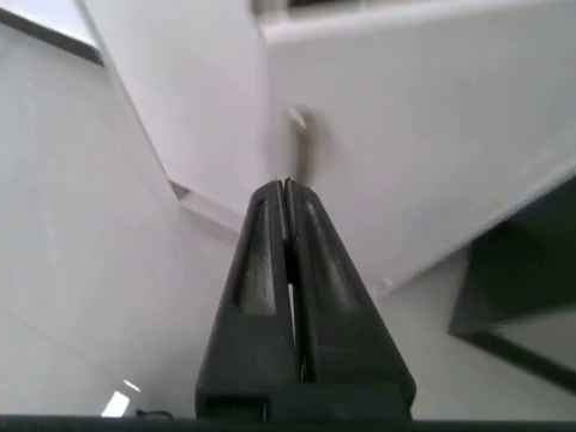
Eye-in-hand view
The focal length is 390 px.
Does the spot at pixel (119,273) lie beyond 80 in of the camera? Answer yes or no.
No.
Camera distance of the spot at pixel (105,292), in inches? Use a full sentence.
The camera sees the spot at pixel (105,292) at a depth of 35.1 in.
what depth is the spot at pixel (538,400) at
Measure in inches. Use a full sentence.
The spot at pixel (538,400) appears at a camera distance of 33.1 in.
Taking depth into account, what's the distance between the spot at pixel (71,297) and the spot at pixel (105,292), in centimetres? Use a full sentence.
The estimated distance from the spot at pixel (105,292) to the spot at pixel (71,297) is 8.0 cm.
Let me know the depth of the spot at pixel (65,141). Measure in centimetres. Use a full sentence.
The spot at pixel (65,141) appears at a camera distance of 104.1 cm.
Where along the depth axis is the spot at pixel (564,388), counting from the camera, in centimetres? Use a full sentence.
Measured from the camera, the spot at pixel (564,388) is 86.3 cm away.
